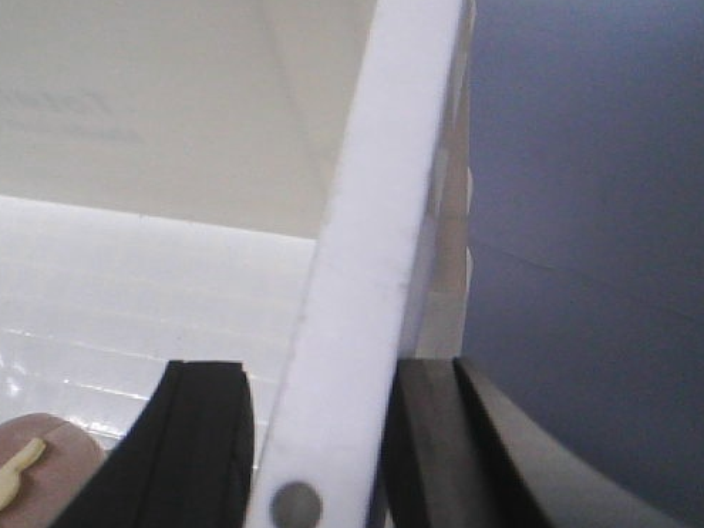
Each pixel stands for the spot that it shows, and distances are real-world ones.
Checking: how far is pixel x=73, y=101 from pixel x=74, y=208?

10.5 centimetres

Pixel x=73, y=101 and pixel x=74, y=208: how much farther off is the second one?

9.2 centimetres

Which lies at a shorter distance from the camera: pixel x=538, y=450 or pixel x=134, y=185?

pixel x=538, y=450

